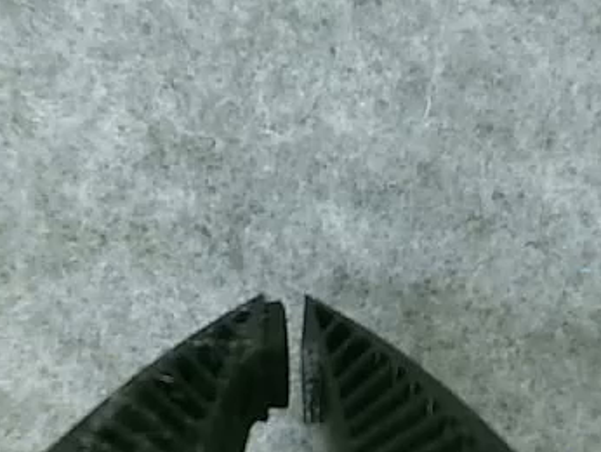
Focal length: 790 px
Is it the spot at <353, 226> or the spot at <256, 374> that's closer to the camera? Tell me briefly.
The spot at <256, 374>.
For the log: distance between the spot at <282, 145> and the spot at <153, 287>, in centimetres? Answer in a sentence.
It's about 3.3 centimeters.
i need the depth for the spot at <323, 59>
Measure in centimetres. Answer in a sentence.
It's roughly 13.6 centimeters from the lens.
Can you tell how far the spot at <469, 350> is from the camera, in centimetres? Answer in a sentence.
It's about 13.4 centimeters away.
